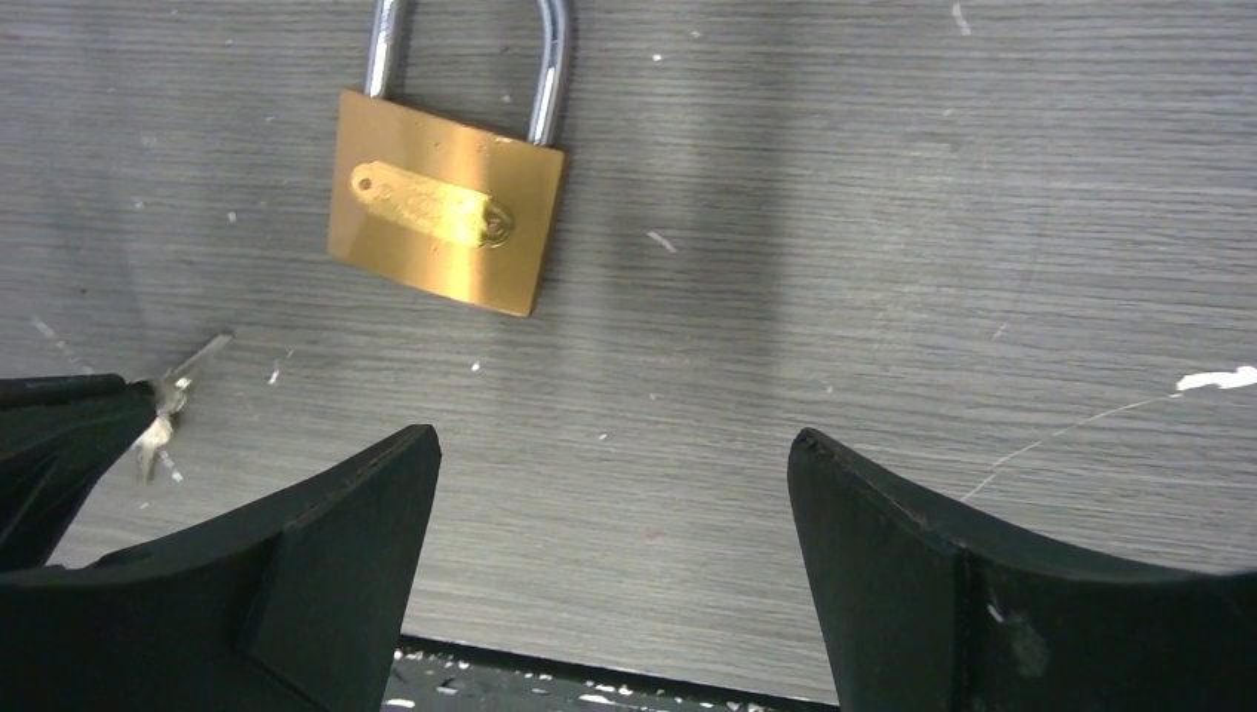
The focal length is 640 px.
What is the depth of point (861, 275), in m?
0.188
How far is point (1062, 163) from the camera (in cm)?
16.9
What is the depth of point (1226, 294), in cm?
17.5
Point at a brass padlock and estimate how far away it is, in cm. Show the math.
Pixel: (446, 186)
Endpoints: (336, 138), (564, 160)
Size in pixels = sqrt((564 - 336)^2 + (160 - 138)^2) = 229 px
True size ≈ 6.7 cm
Distance = focal length * true size / size in pixels = 640 * 6.7 / 229 = 18.7 cm
